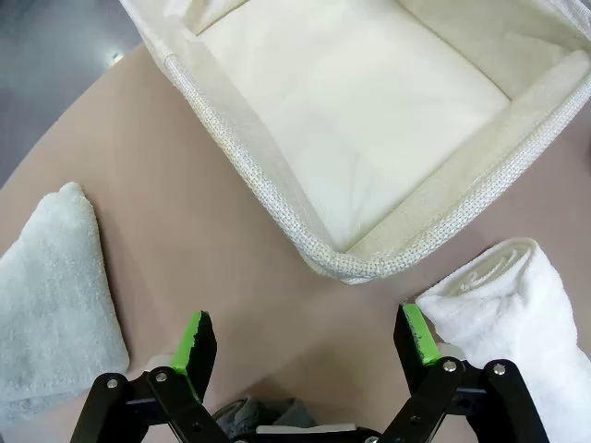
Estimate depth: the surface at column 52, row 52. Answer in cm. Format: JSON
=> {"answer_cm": 157.8}
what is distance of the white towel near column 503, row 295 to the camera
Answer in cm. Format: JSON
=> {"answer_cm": 15.9}
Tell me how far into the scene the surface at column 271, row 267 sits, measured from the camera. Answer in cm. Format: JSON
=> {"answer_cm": 25.2}
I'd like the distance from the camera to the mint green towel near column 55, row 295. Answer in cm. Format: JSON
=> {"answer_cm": 20.5}
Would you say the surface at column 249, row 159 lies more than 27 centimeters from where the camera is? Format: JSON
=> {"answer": false}
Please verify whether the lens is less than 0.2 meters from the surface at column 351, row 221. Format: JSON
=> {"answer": false}
